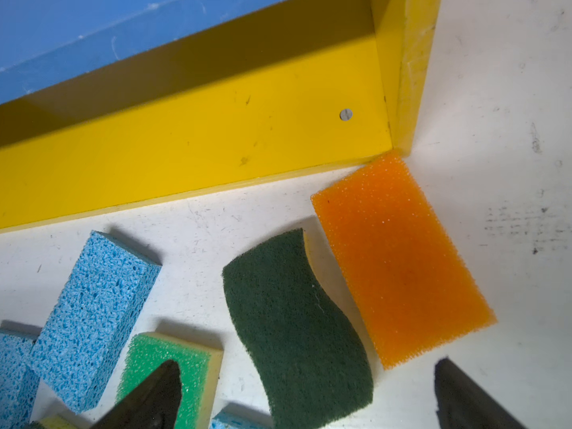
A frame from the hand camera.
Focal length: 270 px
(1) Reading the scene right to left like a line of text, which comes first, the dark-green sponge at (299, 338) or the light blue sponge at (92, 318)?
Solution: the dark-green sponge
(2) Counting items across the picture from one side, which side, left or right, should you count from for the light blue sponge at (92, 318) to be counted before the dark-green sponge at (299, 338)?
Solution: left
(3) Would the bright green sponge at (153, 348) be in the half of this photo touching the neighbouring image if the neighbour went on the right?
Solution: no
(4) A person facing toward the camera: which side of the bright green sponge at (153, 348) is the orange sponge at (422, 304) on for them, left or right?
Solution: left
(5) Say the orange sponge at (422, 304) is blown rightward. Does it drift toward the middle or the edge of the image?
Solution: the edge
